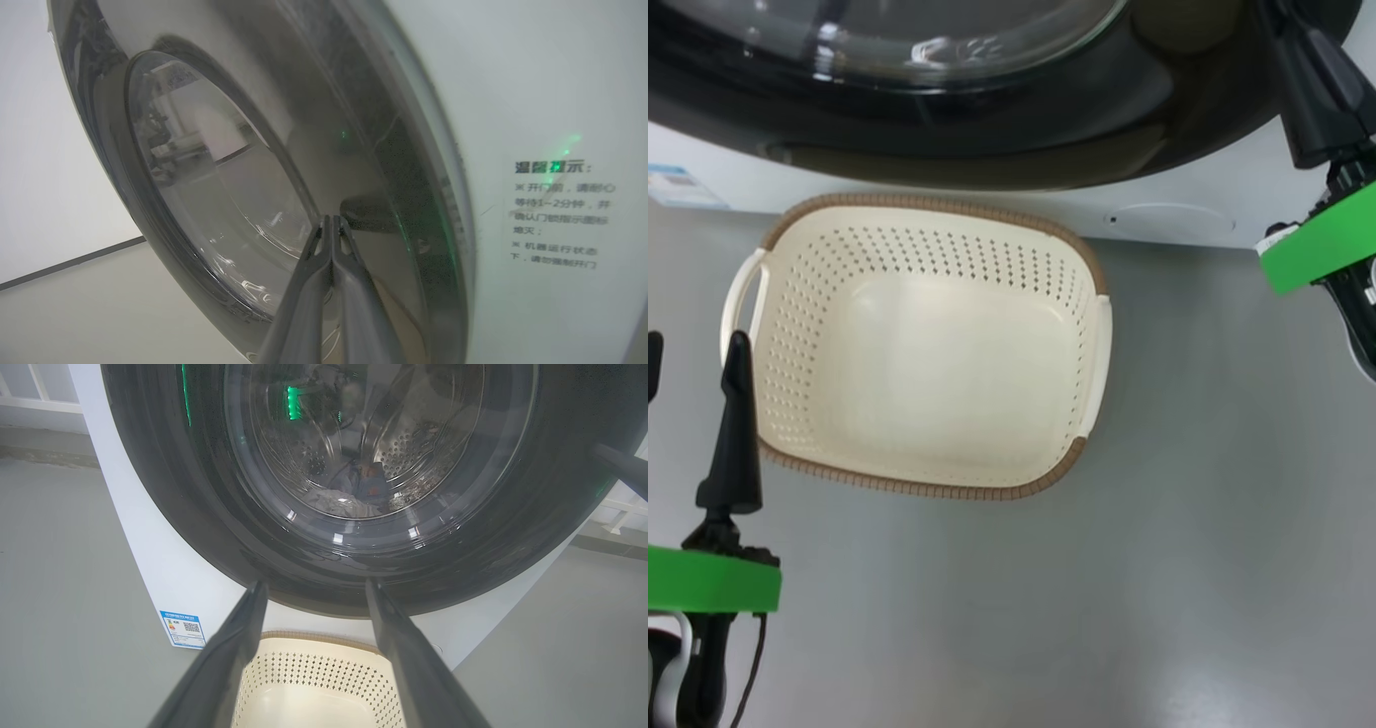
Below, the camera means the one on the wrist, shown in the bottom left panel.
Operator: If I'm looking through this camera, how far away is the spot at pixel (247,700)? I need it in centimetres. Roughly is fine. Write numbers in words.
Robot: forty-three centimetres
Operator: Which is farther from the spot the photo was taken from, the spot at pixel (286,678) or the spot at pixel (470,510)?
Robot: the spot at pixel (286,678)
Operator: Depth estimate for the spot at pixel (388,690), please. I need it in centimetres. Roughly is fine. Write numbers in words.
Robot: forty-one centimetres
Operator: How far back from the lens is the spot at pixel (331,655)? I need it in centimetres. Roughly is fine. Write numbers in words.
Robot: forty-three centimetres
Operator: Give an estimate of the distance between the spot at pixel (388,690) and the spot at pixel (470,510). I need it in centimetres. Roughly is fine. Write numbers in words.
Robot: thirty-two centimetres
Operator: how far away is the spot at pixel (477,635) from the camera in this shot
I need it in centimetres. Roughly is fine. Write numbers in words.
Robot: forty-three centimetres
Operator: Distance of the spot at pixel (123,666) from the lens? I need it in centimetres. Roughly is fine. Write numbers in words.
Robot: forty-five centimetres
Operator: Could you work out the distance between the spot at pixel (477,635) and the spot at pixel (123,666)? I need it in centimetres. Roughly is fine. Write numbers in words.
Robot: sixty-six centimetres
